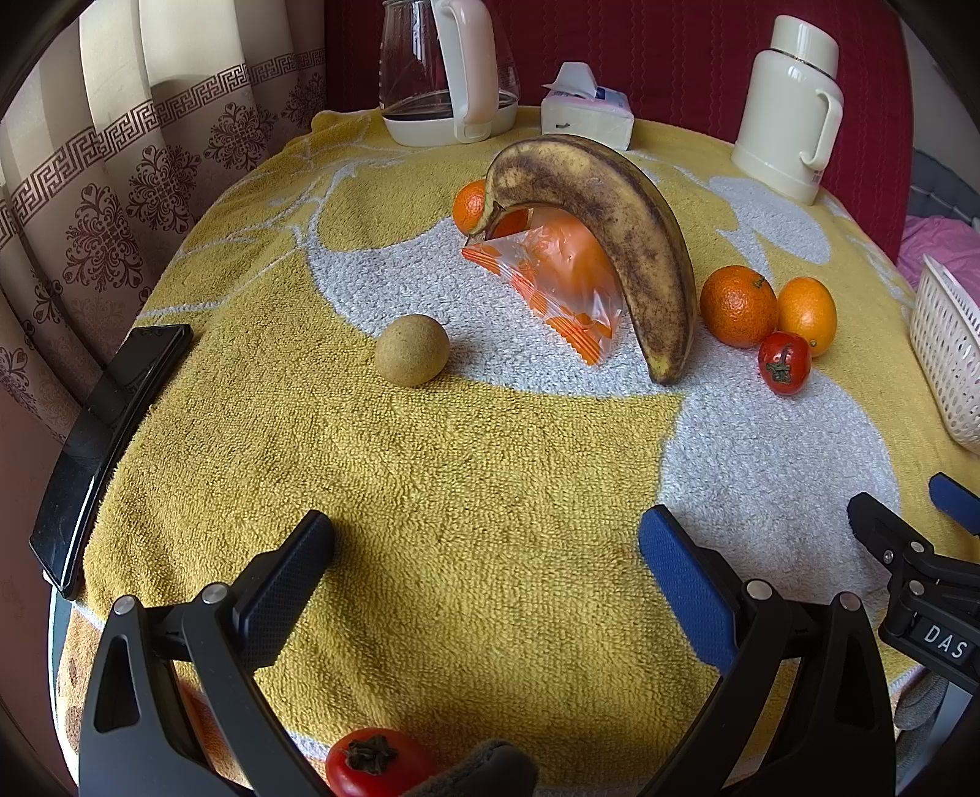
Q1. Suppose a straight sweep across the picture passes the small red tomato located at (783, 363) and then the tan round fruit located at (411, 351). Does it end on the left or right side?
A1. left

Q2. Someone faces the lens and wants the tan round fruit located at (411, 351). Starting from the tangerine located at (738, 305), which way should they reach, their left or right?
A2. right

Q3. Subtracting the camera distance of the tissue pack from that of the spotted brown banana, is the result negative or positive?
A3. negative

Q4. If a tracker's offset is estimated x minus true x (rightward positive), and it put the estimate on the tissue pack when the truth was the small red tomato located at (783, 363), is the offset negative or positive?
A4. negative

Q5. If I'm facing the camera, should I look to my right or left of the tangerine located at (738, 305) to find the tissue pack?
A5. right

